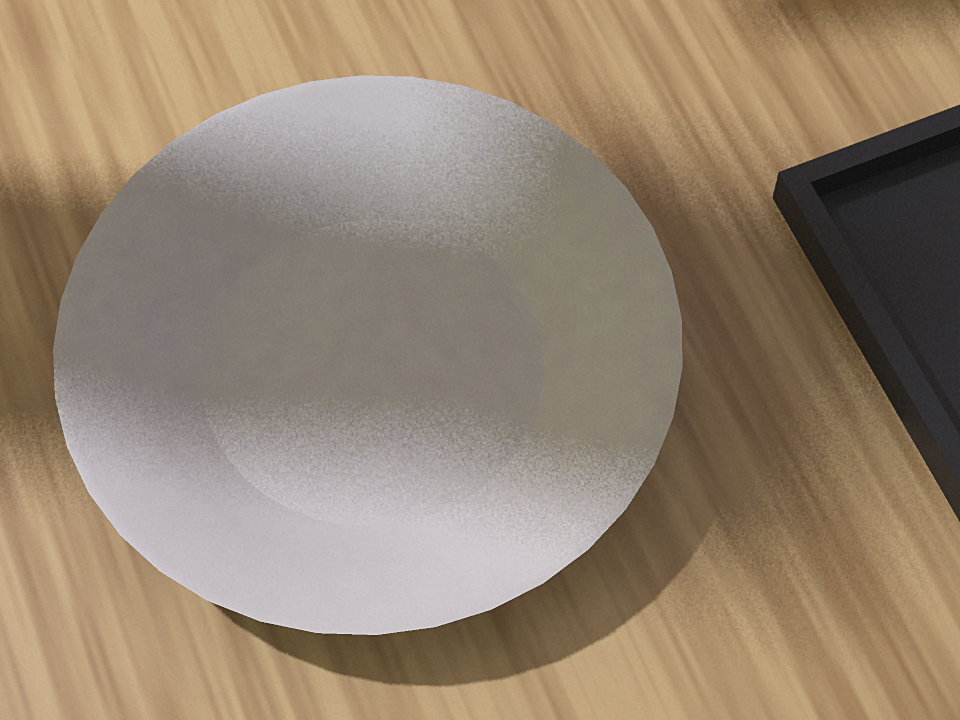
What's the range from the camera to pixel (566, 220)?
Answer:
0.518 meters
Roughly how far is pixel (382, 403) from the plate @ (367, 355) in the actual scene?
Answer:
0.015 meters
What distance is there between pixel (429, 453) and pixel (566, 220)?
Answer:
0.076 meters
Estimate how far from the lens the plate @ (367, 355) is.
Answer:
0.511 meters
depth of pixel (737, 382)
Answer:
0.511 meters
